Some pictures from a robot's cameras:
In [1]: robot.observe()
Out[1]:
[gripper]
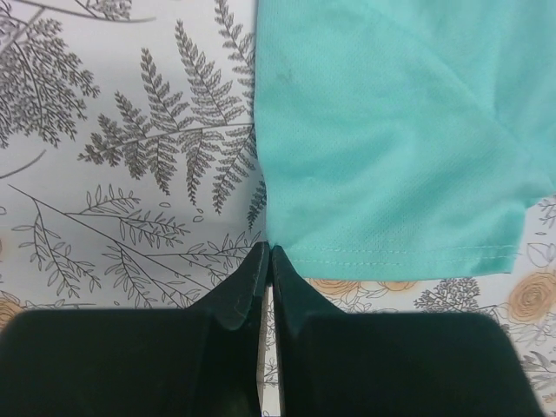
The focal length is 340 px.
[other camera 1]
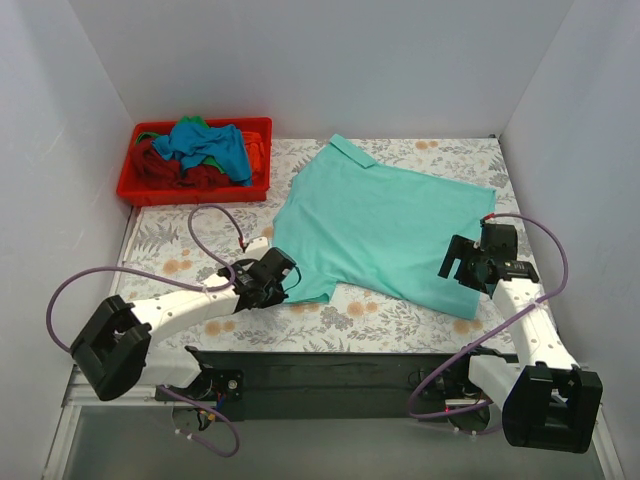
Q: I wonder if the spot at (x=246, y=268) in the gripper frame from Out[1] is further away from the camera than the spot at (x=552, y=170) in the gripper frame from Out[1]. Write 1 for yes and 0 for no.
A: 0
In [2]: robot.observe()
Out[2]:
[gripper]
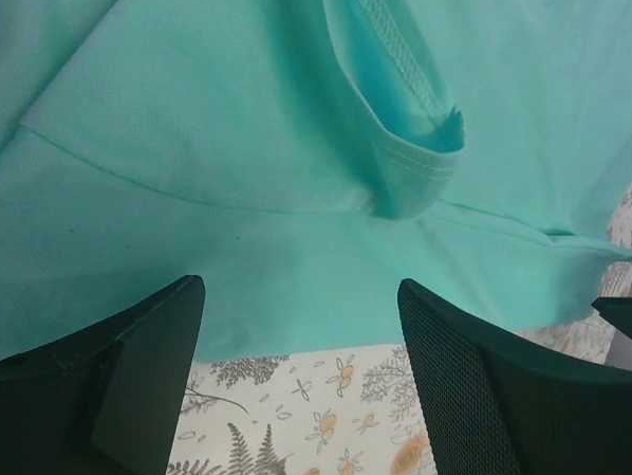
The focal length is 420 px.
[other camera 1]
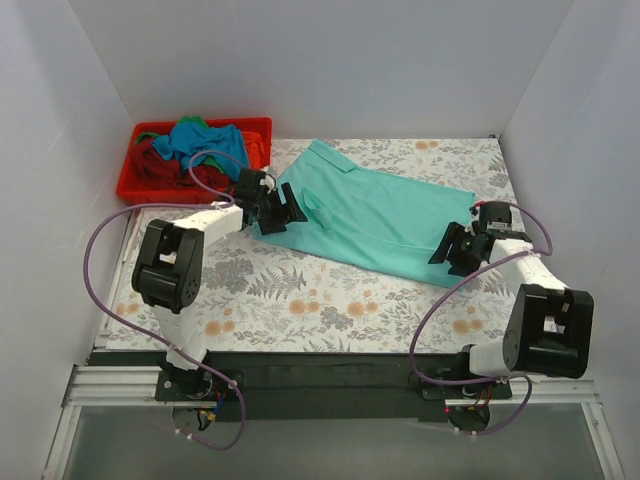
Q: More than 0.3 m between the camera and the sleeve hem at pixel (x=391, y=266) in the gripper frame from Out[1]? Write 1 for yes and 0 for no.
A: 0
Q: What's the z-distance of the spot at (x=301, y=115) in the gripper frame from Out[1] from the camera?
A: 0.156 m
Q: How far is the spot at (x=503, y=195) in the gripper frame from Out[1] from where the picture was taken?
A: 0.182 m
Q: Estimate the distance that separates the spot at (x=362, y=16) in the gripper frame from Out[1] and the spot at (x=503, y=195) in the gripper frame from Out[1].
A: 0.120 m
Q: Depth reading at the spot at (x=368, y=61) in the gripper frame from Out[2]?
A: 0.174 m
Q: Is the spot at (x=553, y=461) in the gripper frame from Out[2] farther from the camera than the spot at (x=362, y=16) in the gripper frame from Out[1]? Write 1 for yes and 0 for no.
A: 0
